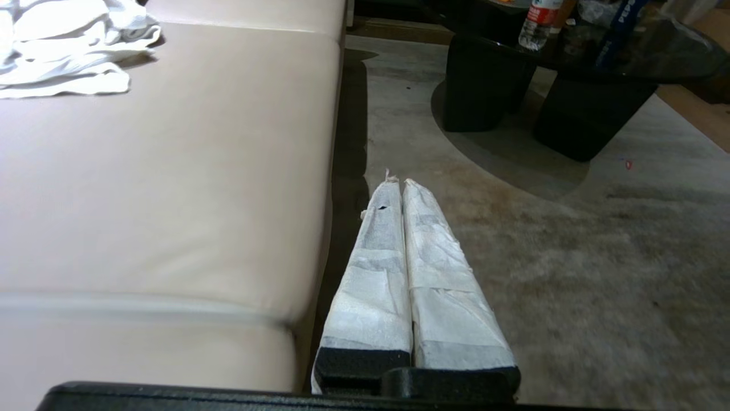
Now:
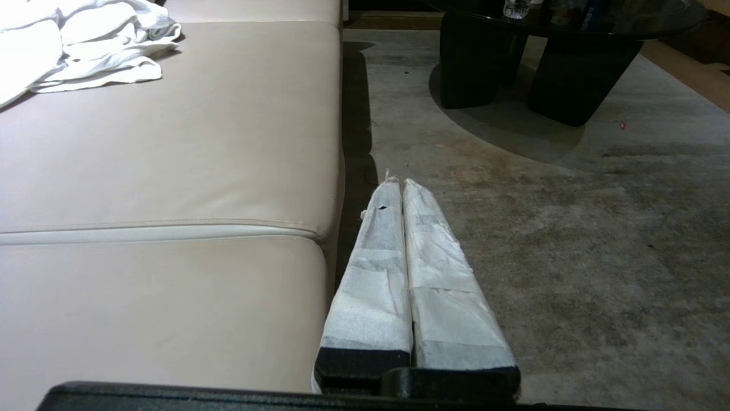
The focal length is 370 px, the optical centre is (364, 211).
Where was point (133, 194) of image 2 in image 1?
[64, 249]
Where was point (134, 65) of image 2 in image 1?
[98, 72]
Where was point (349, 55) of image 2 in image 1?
[350, 64]
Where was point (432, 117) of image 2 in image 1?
[432, 139]
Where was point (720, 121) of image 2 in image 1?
[726, 168]
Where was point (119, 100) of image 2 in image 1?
[73, 115]
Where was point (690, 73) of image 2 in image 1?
[696, 112]
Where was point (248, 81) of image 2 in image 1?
[230, 103]
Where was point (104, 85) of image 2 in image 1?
[56, 95]
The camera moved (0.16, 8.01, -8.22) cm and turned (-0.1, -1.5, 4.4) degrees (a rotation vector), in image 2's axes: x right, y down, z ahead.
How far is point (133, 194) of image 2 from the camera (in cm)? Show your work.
In image 1: (64, 249)
Lens distortion: small
Corrected for the turn = (64, 249) rotated by (0.1, 1.5, -4.4) degrees = (83, 270)
Disparity in y = 270 - 194 = 76 px
Pixels from centre = 270 - 211 = 59 px
Depth = (focal length * move down - pixels from centre * move ahead) / disparity = (370 * 8.01 - 59 * (-8.22)) / 76 = (2963.7 - (-484.98)) / 76 = 3448.68 / 76 = 45.4 cm
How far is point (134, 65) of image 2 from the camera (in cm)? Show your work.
In image 1: (98, 72)
Lens distortion: small
Corrected for the turn = (98, 72) rotated by (0.1, 1.5, -4.4) degrees = (103, 94)
Disparity in x = 103 - 134 = -31 px
Pixels from centre = 103 - 364 = -261 px
Depth = (focal length * move right - pixels from centre * move ahead) / disparity = (370 * 0.16 - (-261) * (-8.22)) / (-31) = (59.2 - 2145.42) / (-31) = -2086.22 / (-31) = 67.3 cm
